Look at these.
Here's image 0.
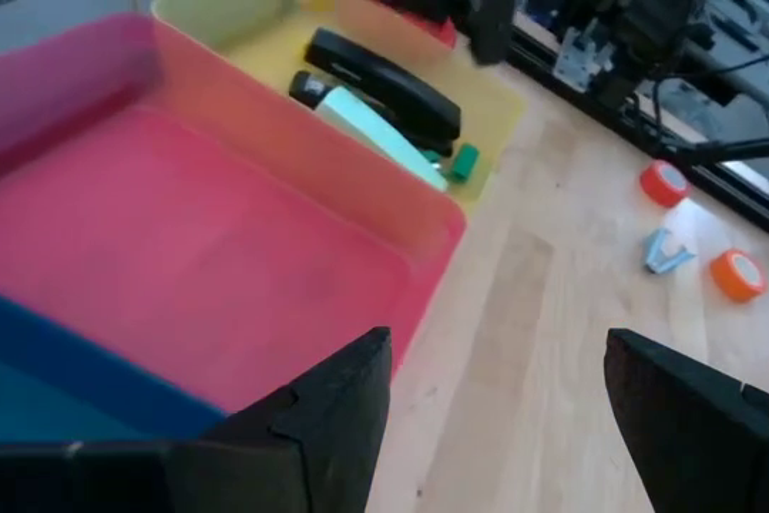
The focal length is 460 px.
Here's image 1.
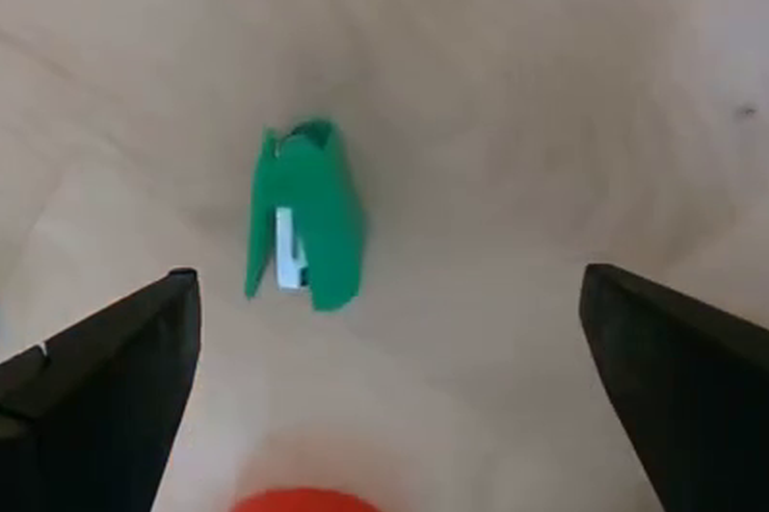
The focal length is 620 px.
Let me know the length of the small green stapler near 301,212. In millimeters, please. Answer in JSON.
{"result_mm": 36}
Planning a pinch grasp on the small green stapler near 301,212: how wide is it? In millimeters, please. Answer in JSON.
{"result_mm": 24}
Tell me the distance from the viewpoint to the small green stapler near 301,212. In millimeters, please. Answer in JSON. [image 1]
{"result_mm": 125}
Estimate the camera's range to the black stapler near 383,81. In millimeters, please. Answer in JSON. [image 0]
{"result_mm": 387}
